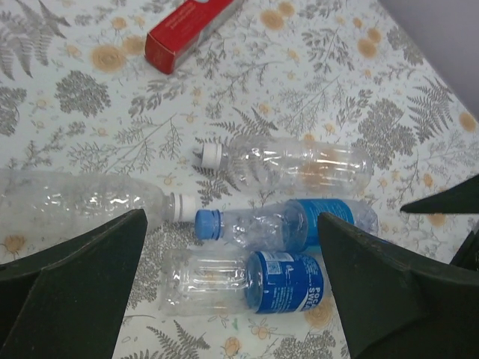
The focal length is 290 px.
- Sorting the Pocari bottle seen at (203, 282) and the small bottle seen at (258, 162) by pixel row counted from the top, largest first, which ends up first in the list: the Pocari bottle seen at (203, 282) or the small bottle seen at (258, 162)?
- The Pocari bottle.
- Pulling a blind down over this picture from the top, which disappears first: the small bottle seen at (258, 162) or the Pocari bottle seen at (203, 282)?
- The small bottle.
